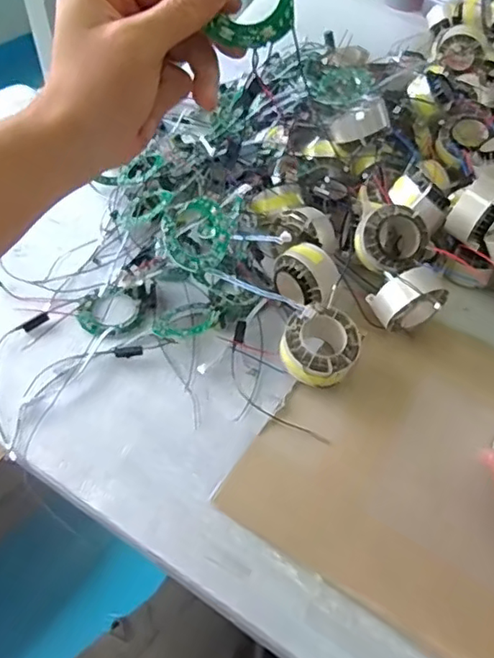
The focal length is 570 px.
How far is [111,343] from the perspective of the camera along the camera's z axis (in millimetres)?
530

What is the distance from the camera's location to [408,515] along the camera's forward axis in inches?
17.28

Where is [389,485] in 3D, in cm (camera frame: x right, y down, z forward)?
(11.3, 12.3, 45.5)

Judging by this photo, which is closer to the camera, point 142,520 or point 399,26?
point 142,520

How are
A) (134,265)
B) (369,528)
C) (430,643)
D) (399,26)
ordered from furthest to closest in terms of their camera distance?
(399,26) > (134,265) > (369,528) > (430,643)

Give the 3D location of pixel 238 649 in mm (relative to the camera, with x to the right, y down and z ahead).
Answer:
(-6, 264, 500)

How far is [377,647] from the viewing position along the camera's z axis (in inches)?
15.23

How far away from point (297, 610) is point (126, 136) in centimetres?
32.7

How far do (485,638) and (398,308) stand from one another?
251 millimetres

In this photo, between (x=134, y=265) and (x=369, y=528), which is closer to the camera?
(x=369, y=528)

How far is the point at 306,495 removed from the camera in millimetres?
456

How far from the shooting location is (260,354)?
52.6cm

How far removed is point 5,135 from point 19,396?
10.12 inches

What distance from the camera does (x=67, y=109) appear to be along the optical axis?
0.966ft

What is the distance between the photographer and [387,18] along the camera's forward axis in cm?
106.6

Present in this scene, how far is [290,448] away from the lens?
474 millimetres

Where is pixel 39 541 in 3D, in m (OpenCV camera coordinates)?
(-0.391, 0.399, 1.156)

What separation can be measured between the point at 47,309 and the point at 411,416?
35.1 centimetres

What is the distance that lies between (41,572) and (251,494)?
2.776ft

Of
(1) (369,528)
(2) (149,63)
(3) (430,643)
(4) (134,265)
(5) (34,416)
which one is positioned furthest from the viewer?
(4) (134,265)

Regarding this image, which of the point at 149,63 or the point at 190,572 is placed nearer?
the point at 149,63

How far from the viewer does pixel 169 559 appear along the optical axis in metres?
0.42

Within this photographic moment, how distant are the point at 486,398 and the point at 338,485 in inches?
6.58
